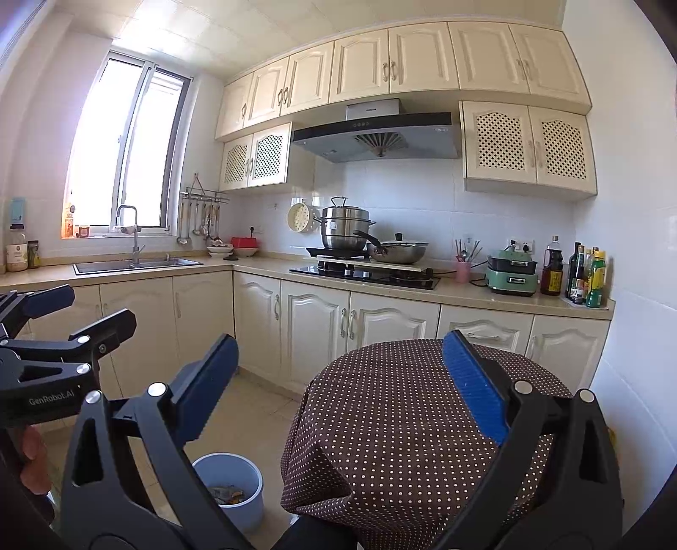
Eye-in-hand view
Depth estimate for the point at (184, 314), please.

The point at (184, 314) sits about 120.7 centimeters away.

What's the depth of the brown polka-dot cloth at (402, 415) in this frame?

Roughly 36.3 centimeters from the viewpoint.

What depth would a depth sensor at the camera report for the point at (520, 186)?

104.0 centimeters, roughly.

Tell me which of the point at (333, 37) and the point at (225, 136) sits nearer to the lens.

That's the point at (333, 37).

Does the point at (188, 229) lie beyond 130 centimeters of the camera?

Yes.

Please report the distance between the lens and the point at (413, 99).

About 115.0 centimeters from the camera.

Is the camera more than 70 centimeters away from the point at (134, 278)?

Yes.

